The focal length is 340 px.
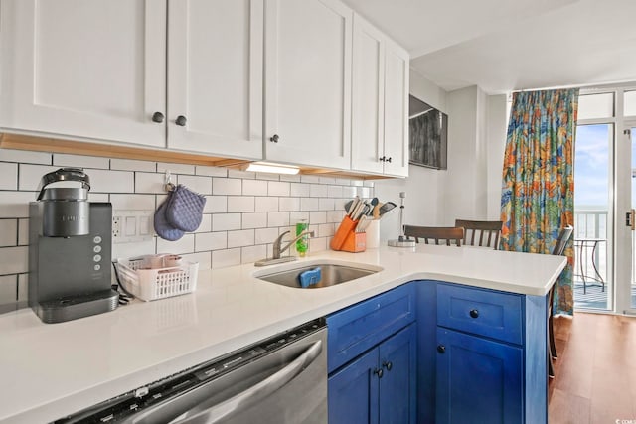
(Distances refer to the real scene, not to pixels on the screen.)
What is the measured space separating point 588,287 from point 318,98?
15.2 ft

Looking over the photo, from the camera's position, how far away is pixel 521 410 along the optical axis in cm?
128

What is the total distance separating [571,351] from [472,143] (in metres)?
2.23

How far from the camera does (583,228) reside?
4090 millimetres

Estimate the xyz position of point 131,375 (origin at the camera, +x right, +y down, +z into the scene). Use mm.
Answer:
(-345, 304, 633)

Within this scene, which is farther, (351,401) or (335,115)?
(335,115)

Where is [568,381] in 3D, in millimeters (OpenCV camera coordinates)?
(1761, 1193, 2396)

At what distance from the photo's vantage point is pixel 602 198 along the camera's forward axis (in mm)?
3820

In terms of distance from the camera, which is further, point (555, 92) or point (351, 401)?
point (555, 92)

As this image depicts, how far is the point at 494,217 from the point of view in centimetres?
406

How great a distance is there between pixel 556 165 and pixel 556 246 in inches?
68.9

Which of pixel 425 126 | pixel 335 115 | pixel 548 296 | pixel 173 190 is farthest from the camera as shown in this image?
pixel 425 126

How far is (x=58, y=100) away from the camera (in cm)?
84

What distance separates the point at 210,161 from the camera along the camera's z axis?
4.69ft

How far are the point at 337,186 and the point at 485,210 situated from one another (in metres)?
2.62

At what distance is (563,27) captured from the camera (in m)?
2.56

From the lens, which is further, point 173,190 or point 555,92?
point 555,92

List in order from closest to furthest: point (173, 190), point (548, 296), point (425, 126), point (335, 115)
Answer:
point (173, 190)
point (335, 115)
point (548, 296)
point (425, 126)

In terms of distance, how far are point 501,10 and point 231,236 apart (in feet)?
5.75

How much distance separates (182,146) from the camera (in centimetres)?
109

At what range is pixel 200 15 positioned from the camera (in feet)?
3.68

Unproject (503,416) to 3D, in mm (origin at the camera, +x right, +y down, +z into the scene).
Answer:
(720, 795, 1326)

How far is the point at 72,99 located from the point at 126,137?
149mm
